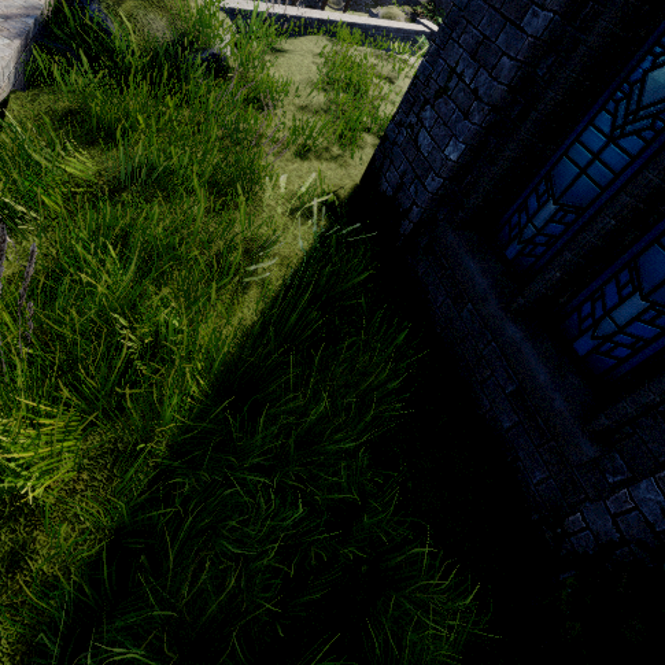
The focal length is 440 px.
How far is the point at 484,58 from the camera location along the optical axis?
11.6 feet

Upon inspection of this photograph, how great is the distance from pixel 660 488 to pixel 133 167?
488cm

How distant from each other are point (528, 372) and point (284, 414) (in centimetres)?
184

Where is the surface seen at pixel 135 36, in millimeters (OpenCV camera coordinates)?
(-2571, -3874, 5416)

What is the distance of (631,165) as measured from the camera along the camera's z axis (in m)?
2.85

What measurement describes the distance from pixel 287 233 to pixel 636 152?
10.1 feet

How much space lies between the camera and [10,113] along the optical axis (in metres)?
4.23

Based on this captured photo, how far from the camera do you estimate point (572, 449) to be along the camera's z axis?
3035 millimetres

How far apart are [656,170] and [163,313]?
10.9ft

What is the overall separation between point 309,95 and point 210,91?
1737mm

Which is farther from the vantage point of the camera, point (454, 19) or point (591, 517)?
point (454, 19)

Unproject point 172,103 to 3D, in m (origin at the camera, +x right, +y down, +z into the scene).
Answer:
(-1.82, -2.62, 4.80)

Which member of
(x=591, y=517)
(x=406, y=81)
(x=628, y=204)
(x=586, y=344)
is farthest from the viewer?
(x=406, y=81)

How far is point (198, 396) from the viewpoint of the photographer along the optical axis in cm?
298

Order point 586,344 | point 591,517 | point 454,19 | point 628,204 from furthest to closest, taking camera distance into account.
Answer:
point 454,19
point 586,344
point 591,517
point 628,204

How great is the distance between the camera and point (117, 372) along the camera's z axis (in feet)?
9.94

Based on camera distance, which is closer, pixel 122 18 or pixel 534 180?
pixel 534 180

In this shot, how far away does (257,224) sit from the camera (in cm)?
446

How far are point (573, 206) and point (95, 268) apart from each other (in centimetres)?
343

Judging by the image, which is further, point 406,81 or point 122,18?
point 406,81

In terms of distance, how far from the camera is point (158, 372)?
10.2ft

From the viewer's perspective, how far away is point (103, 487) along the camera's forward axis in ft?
8.66

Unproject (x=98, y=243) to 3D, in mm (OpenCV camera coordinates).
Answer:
(-1829, -712, 3408)
